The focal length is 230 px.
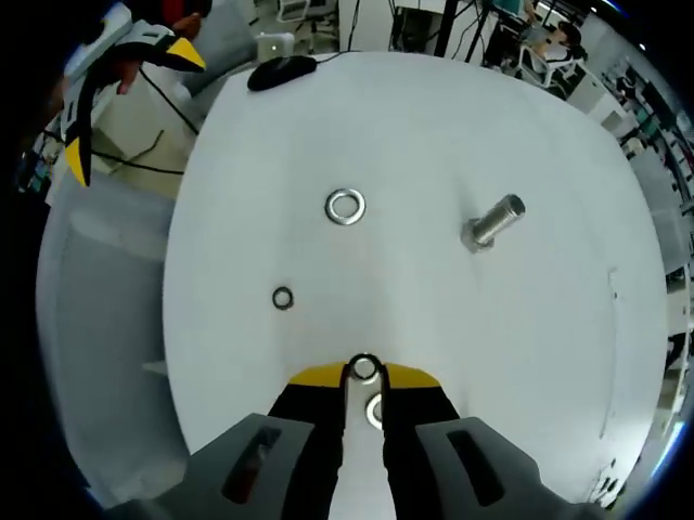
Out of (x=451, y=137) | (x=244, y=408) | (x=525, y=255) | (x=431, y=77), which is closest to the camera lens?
(x=244, y=408)

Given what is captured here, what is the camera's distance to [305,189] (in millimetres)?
197

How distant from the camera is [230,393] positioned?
0.503ft

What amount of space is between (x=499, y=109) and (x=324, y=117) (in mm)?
263

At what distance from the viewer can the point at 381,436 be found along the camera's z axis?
14.6cm

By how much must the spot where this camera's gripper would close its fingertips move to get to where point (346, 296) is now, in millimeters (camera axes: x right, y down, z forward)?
(-11, -38, 49)

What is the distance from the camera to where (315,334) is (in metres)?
0.17

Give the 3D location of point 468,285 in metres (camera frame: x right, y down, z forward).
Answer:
(0.095, 0.017, 0.175)

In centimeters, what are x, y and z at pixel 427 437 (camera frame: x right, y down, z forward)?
(2.1, 4.9, 5.0)

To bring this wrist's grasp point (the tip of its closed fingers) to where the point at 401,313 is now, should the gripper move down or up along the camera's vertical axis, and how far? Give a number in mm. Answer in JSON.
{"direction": "up", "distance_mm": 24}

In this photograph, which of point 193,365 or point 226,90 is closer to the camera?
point 193,365

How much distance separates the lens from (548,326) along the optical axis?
0.16 metres

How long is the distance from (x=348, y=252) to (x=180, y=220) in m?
0.19

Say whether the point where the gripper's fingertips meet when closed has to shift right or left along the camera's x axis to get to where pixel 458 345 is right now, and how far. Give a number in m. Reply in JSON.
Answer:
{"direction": "right", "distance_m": 0.079}

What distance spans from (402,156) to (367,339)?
17.2cm

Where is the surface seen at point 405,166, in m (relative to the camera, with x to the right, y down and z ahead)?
(0.048, -0.095, 0.204)

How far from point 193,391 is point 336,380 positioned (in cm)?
17.3

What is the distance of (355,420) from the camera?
150mm

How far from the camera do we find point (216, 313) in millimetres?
170

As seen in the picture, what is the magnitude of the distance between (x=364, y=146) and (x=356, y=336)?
17.7cm

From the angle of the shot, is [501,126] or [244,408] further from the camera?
[501,126]

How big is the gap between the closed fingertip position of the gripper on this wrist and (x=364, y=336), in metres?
0.04

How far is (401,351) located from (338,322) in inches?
2.08

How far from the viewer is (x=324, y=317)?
0.559ft

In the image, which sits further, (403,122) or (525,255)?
(403,122)

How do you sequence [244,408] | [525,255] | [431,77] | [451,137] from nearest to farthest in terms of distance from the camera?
[244,408] < [525,255] < [451,137] < [431,77]

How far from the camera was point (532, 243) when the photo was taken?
0.18 meters
